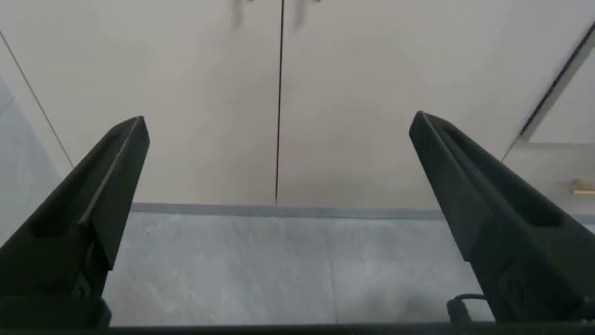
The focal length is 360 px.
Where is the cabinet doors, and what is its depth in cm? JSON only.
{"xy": [365, 71], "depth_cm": 50.2}
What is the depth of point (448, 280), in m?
0.72
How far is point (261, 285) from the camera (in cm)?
73.0
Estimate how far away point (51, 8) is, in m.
0.46
